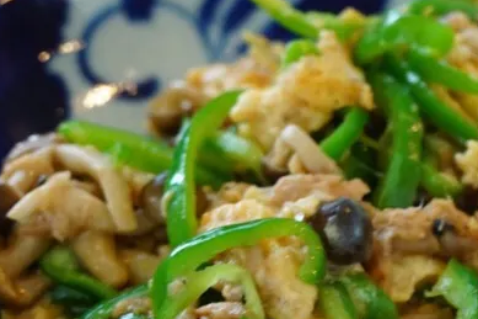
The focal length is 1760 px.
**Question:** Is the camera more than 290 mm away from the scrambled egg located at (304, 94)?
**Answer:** yes

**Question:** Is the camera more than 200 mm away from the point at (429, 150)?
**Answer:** yes

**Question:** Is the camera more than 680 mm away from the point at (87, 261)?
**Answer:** no

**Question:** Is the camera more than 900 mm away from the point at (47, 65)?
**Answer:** no

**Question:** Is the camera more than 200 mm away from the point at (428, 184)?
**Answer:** yes

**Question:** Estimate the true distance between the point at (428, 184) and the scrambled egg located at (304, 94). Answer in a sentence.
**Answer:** The point at (428, 184) and the scrambled egg located at (304, 94) sit about 3.2 cm from each other.

